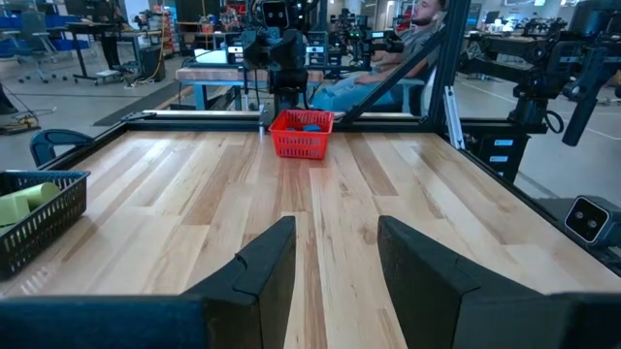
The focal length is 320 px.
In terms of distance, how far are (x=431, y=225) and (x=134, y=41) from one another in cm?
577.7

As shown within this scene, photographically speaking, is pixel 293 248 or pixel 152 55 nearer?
pixel 293 248

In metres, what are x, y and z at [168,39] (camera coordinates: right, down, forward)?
(-2.223, -2.130, 4.808)

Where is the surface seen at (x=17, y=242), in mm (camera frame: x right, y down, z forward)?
(-290, 65, 306)

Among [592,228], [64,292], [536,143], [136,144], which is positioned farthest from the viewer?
[536,143]

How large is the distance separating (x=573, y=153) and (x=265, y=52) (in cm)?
353.1

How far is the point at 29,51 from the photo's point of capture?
4885 mm

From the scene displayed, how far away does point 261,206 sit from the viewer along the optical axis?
17.35 inches

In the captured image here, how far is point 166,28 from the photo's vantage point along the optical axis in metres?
4.722

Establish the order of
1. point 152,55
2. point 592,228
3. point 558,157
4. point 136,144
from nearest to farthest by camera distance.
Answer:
point 592,228
point 136,144
point 558,157
point 152,55

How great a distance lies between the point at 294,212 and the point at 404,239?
35.0cm

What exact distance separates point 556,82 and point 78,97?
5.387 metres

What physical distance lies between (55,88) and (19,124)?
74.72 inches

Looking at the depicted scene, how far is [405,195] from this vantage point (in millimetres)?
483

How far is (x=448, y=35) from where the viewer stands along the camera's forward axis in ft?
2.202

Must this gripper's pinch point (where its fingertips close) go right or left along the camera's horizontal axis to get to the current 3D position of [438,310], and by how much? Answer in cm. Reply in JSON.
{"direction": "right", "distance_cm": 1.7}

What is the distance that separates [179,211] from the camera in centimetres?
42.5

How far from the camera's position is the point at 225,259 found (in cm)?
34.3

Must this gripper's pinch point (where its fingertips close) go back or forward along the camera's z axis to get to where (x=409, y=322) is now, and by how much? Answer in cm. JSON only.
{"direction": "back", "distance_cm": 2.9}

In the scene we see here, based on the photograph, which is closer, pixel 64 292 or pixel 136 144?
pixel 64 292

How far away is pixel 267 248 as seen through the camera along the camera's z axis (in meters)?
0.079

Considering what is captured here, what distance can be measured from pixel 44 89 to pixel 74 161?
573.9cm

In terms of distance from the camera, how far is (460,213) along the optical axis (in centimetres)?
43.7

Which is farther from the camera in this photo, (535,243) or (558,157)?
(558,157)

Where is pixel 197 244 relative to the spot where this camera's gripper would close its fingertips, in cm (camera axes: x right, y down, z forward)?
(-14.4, 5.9, 25.4)

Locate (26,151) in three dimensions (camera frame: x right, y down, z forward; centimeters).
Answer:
(-251.2, -22.5, 273.2)

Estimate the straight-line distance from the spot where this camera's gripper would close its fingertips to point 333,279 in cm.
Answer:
22.7
